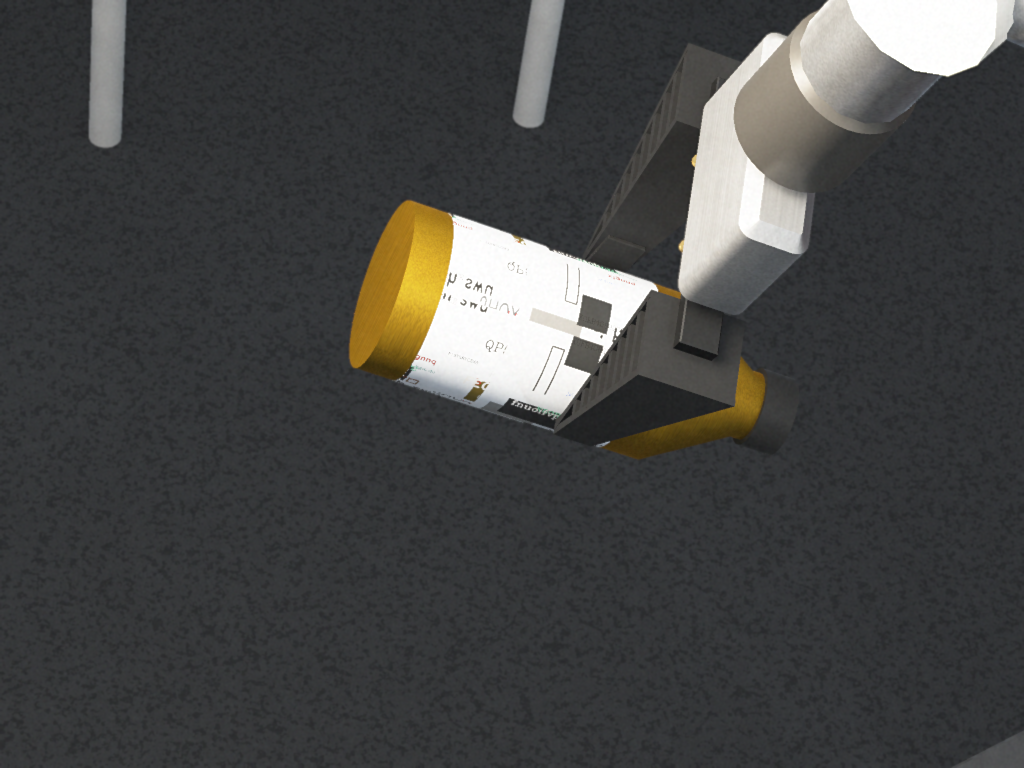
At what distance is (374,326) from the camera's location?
1092mm

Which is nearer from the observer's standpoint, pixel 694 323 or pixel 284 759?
pixel 694 323

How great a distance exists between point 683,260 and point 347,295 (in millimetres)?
1588

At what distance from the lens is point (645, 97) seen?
2793 mm

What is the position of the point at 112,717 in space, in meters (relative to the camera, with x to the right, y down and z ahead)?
(-0.295, 0.246, 2.261)

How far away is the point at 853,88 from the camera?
36.14 inches

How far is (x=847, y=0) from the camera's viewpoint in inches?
35.72

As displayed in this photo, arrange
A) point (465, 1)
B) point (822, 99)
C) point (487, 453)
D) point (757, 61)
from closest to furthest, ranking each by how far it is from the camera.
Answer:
point (822, 99)
point (757, 61)
point (487, 453)
point (465, 1)

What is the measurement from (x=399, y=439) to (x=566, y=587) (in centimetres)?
19.4

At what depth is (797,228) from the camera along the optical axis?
964mm

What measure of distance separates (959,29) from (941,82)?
202.2 cm

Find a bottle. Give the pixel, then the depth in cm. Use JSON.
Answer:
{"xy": [524, 331], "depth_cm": 108.4}

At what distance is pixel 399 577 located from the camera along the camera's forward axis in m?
2.382

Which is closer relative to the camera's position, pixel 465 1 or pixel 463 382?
pixel 463 382

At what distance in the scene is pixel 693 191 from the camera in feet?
3.336

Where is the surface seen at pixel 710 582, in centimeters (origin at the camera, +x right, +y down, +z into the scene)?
(15.7, 15.7, 241.7)

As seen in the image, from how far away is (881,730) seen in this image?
7.675 feet

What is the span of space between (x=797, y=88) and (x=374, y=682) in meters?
1.428
